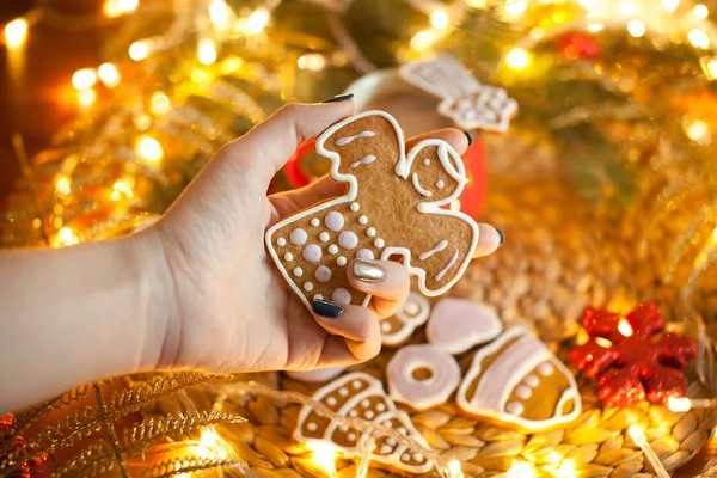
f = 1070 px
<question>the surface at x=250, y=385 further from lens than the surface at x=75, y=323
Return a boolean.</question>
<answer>True</answer>
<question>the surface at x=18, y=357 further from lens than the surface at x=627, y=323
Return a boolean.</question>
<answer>False</answer>
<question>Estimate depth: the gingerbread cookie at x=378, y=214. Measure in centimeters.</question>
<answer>It's about 46.0cm away.</answer>
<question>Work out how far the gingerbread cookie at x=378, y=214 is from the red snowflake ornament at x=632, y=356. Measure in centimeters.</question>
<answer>It comes to 15.8cm.</answer>
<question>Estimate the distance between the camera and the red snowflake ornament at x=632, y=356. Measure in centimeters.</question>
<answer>52.6cm.</answer>
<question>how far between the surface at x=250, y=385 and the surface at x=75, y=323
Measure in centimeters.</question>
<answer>I get 12.1cm.</answer>
